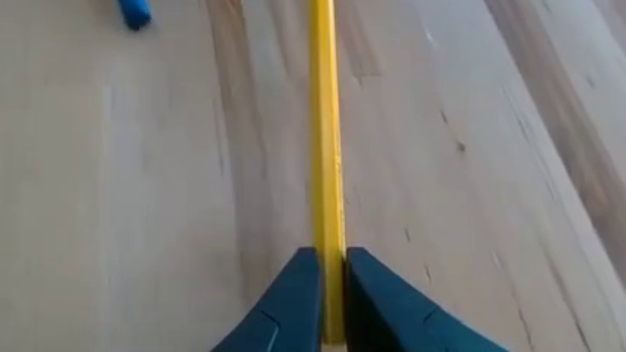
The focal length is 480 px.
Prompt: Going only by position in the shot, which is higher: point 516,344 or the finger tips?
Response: The finger tips.

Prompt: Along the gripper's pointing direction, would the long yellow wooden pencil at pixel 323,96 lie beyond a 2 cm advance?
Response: Yep.

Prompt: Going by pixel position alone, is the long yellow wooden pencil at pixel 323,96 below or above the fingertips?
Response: Above.

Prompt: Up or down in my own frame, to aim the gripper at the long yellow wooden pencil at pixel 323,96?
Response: Up.

